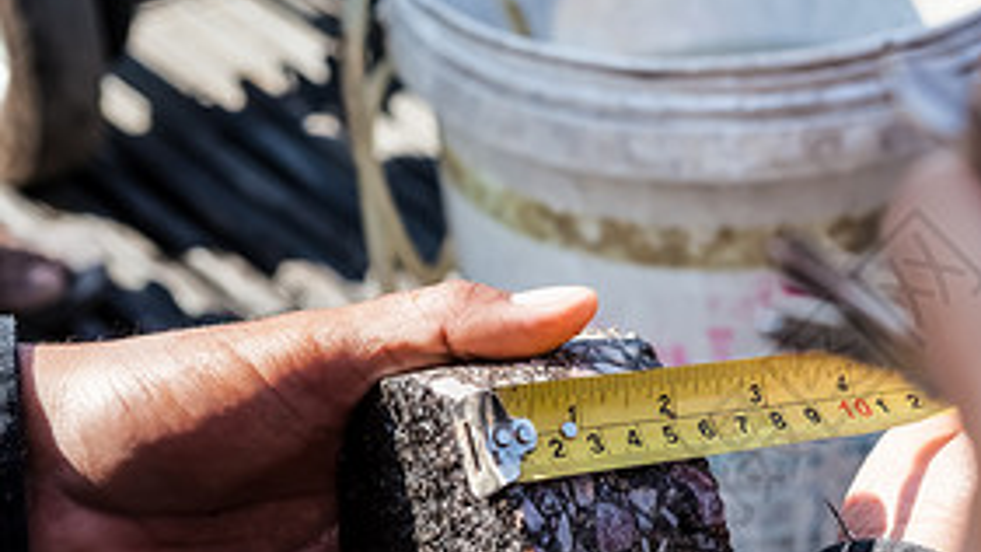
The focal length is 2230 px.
Could you tell me how long the yellow tape measure is in the real world, in mm? No need to be exact. -> 126
the yellow tape measure how wide
(Unit: mm) No need to be exact. -> 24
In this picture, how far from the camera is the yellow tape measure, in mm? No need to be exact. -> 585
